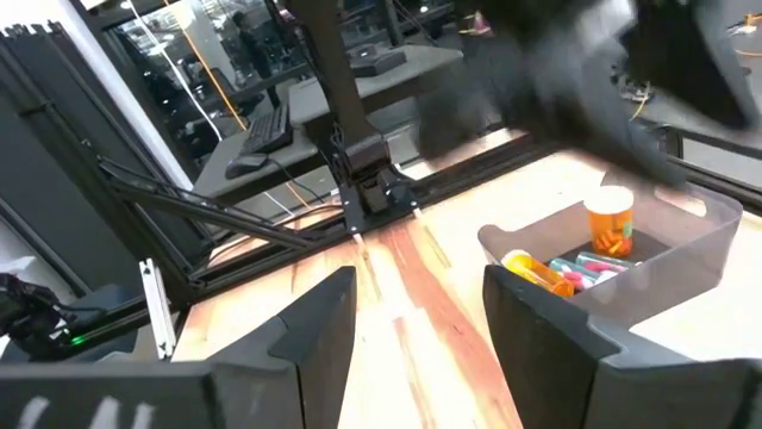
From the tips of the fingers, how far forward along the approach axis is the grey bin near (619, 257)? -> Around 28.3 centimeters.
The gripper needs to line up with the grey bin near (619, 257); what side-to-side move does that take? -> 24.2 centimeters to the right.
